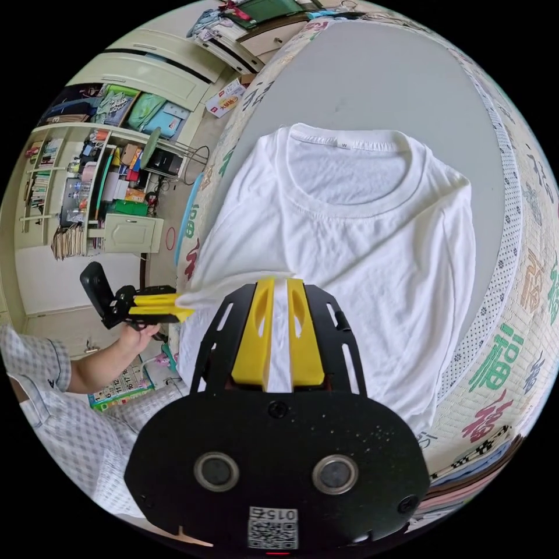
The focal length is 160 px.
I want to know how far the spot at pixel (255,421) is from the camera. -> Approximately 0.042m.
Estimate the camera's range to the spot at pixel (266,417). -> Approximately 0.043m.
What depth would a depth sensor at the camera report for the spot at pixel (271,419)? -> Approximately 0.043m.
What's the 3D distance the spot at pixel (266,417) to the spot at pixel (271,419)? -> Approximately 0.002m.
